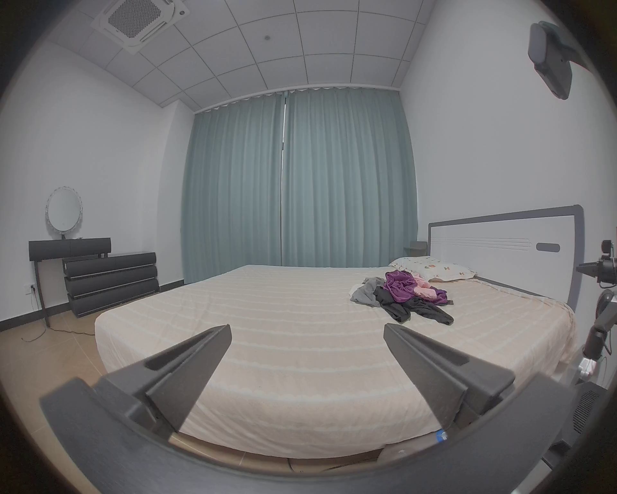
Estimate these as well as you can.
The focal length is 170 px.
Q: Can you see whether the spot at (192, 114) or the spot at (338, 290) is farther from the camera? Answer in a sentence.
A: It's the spot at (192, 114).
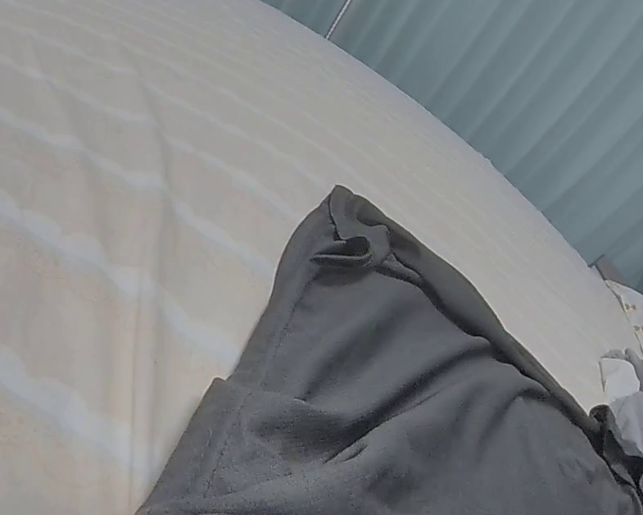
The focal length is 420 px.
Q: Can you see whether the spot at (182, 157) or the spot at (457, 205) is farther from the camera? Answer in a sentence.
A: It's the spot at (457, 205).
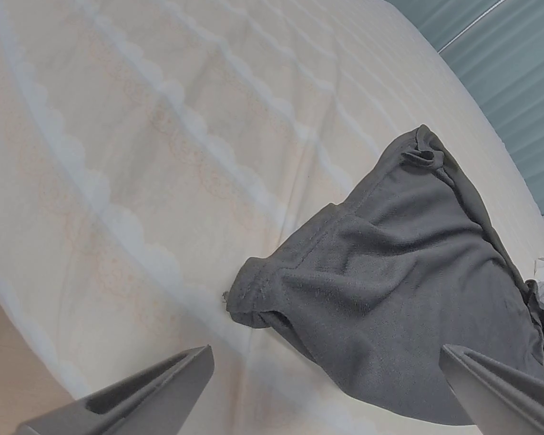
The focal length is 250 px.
Q: Can you see whether the spot at (477, 148) or the spot at (526, 160) is farther from the camera? Answer in a sentence.
A: It's the spot at (526, 160).
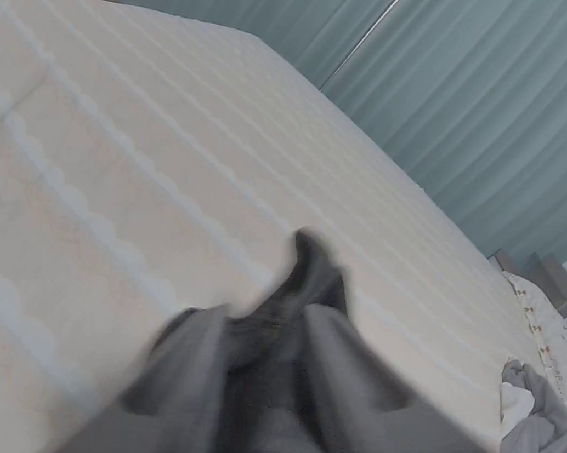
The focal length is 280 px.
Q: Can you see whether the spot at (316, 199) or the spot at (372, 133) is farther from the camera? Answer in a sentence.
A: It's the spot at (372, 133).
